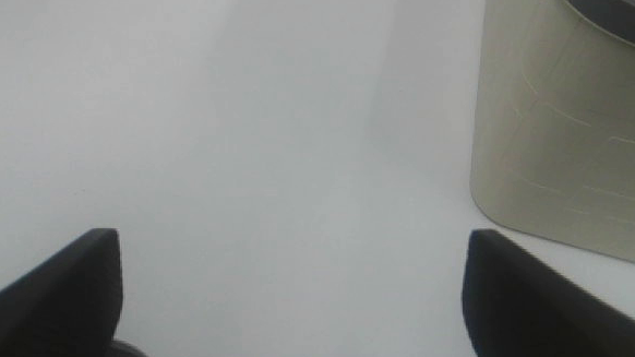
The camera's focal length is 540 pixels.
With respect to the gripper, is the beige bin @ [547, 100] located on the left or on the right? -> Right
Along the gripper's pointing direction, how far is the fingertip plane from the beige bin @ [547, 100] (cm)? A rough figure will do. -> 19 centimeters
